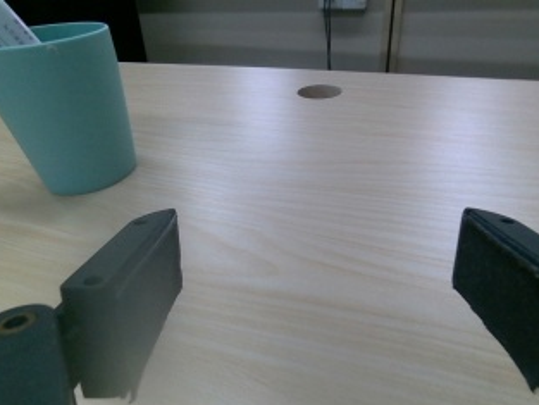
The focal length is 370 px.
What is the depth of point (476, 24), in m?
1.206
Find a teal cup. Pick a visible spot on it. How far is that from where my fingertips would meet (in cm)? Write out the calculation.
Where the fingertips would meet: at (314, 235), depth ≈ 11.2 cm
Teal cup: at (49, 81), depth ≈ 21.3 cm
Ahead = object depth - fingertip depth = 21.3 - 11.2 = 10.1 cm
Right of the fingertips ≈ -14.4 cm
Down from the fingertips ≈ -8.1 cm
Distance = √(ahead² + right² + down²) = √(10.1² + (-14.4)² + (-8.1)²) = 19.4 cm
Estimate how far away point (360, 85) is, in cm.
42.1
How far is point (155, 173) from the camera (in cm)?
28.2
